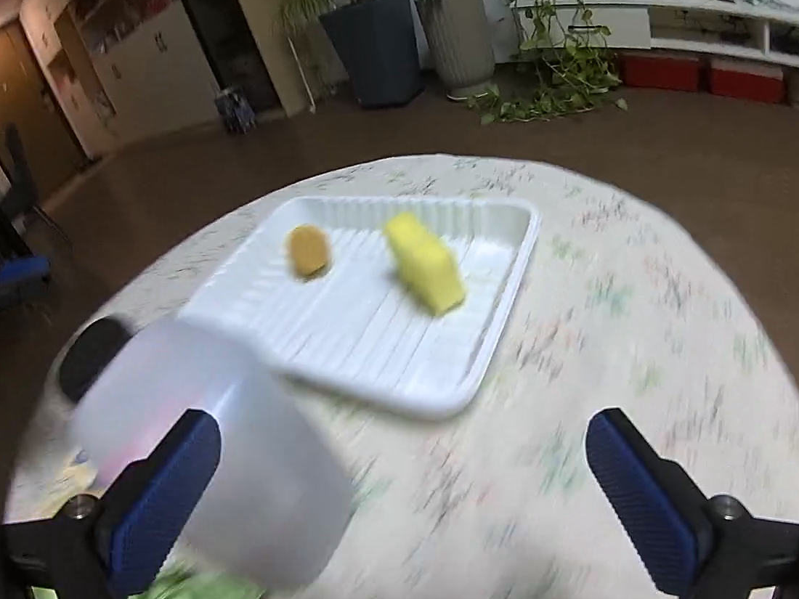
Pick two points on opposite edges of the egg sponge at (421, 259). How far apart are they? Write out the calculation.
Actual size ≈ 7.9 cm
Endpoints: (389, 220), (458, 304)
Size in pixels = √((458 - 389)² + (304 - 220)²) = 109 px
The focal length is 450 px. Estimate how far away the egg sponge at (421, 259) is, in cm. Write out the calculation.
Distance from the camera = focal length × actual size / size in pixels = 450 × 7.9 / 109 = 32.6 cm
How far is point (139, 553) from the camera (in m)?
0.062
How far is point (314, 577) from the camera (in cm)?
19.9
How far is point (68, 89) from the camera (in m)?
3.437
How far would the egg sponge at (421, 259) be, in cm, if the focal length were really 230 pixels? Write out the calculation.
Distance from the camera = focal length × actual size / size in pixels = 230 × 7.9 / 109 = 16.7 cm
